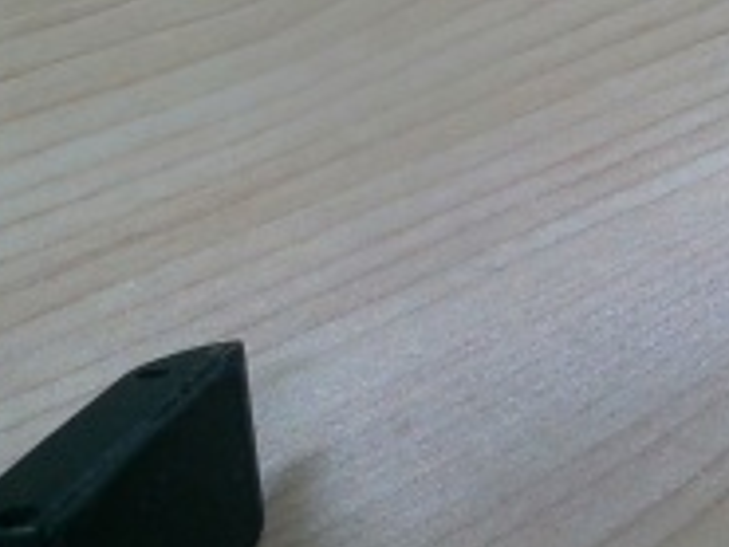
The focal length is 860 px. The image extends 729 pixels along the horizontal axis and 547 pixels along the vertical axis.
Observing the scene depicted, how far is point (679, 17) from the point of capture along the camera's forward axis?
13.8 cm

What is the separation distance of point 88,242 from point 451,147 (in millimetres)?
53

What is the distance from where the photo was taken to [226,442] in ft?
0.284

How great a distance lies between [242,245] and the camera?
12.6 centimetres

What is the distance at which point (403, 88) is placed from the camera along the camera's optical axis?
0.138m

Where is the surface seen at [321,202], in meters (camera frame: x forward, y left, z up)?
(0.128, 0.006, 0.010)

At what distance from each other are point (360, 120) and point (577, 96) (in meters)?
0.034

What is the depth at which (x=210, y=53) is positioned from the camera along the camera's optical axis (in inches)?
5.81

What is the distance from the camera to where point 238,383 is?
9.0 cm

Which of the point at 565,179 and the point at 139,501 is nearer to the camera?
the point at 139,501

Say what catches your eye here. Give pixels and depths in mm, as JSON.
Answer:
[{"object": "light wooden table", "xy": [478, 127], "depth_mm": 131}]

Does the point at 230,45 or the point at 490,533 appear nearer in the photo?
the point at 490,533

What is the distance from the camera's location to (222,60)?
0.479 ft

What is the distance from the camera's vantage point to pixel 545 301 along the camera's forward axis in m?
0.114

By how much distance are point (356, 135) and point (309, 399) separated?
43 millimetres

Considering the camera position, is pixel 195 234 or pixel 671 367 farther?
pixel 195 234

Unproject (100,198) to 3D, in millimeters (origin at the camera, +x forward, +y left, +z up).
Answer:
(134, 37, 10)

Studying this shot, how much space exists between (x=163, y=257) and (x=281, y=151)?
0.077 ft
